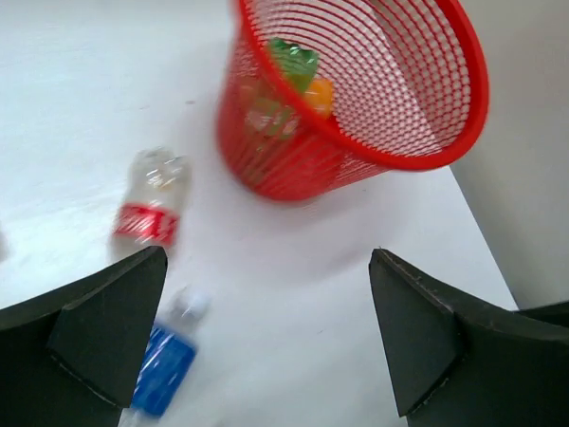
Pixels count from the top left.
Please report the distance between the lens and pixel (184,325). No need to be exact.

38 cm

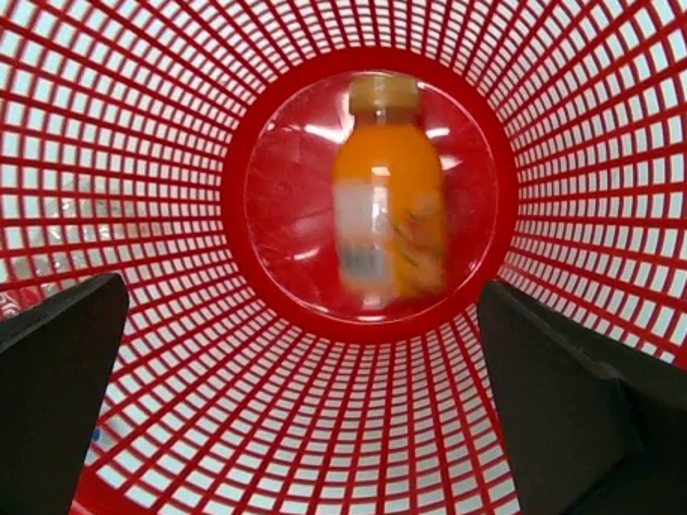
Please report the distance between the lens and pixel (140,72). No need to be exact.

27 cm

